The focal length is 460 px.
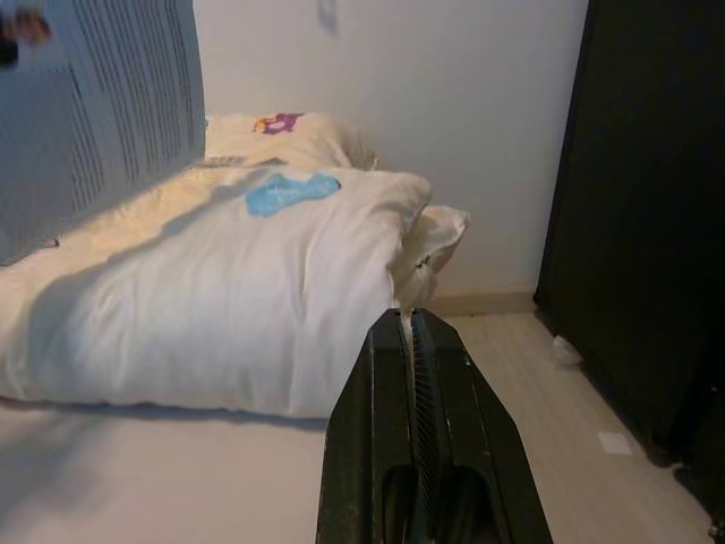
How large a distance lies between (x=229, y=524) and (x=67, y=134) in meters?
0.232

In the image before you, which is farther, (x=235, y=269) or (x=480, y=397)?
(x=235, y=269)

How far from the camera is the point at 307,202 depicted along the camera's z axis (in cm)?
34.1

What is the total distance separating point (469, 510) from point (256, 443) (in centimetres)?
23.2

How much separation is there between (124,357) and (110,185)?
115mm

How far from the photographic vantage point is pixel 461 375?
0.263 ft

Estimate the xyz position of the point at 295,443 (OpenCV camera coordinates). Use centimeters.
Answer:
(-4.0, 10.4, 27.4)

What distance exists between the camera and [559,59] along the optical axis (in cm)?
90.1

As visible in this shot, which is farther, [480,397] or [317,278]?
[317,278]

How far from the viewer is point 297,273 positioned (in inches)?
10.82

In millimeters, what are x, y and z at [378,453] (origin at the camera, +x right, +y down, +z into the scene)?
(2, 27, 67)

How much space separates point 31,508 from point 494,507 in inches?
10.86

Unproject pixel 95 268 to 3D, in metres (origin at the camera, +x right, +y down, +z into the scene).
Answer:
(-0.168, -0.001, 0.290)

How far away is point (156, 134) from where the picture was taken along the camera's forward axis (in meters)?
0.326

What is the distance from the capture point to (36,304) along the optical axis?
0.950 feet

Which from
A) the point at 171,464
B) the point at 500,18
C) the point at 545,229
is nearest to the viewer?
the point at 171,464

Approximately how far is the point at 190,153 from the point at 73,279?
134mm

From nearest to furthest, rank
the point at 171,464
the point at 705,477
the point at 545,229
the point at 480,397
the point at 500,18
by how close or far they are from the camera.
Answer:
the point at 480,397
the point at 171,464
the point at 705,477
the point at 500,18
the point at 545,229

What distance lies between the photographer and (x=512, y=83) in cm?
91.4

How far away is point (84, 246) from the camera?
13.11 inches

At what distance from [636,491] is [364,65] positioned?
0.900 m

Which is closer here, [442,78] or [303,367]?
[303,367]

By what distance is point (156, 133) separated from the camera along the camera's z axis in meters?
0.325
